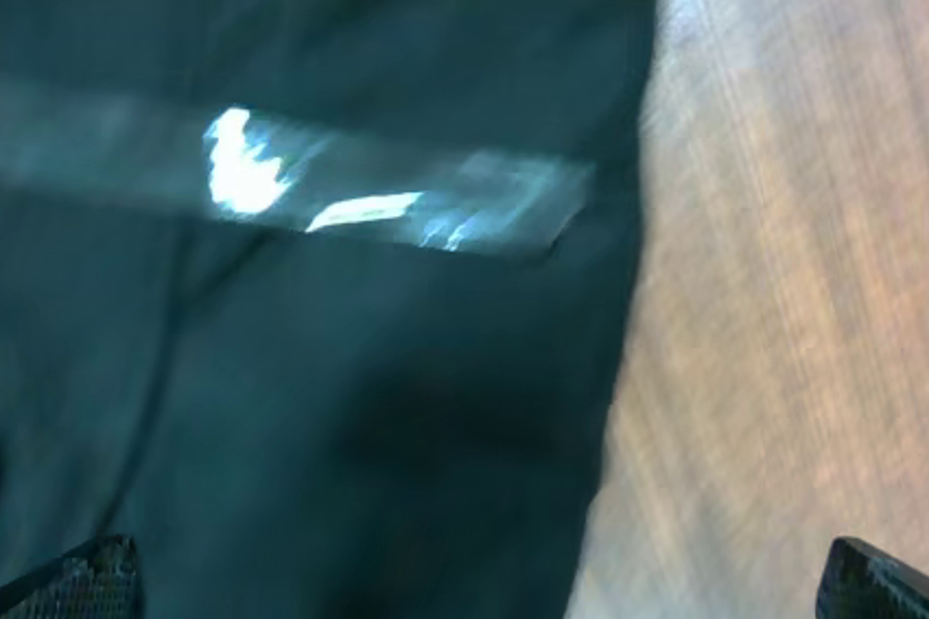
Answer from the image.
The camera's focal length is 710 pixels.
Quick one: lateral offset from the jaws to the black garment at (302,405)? 1.6in left
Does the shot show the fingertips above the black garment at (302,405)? no
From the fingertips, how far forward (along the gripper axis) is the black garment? 2.6in
